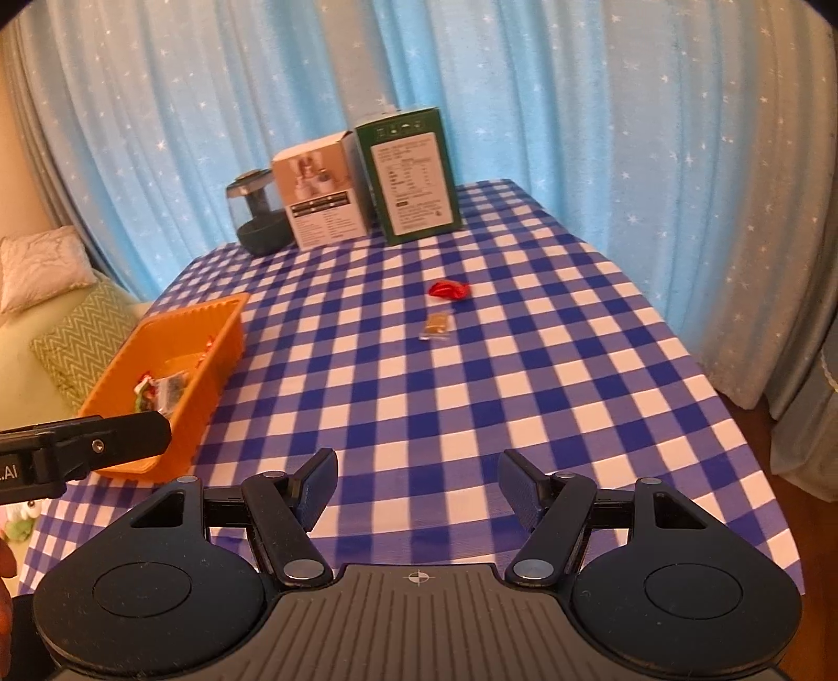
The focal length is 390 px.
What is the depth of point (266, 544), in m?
0.062
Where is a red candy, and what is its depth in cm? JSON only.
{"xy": [449, 289], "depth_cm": 45.1}
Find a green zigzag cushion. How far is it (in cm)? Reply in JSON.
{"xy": [88, 351], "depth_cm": 97.9}
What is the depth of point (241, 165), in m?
0.888
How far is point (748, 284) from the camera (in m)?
0.811
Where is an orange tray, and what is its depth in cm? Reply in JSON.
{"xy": [167, 343], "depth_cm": 49.5}
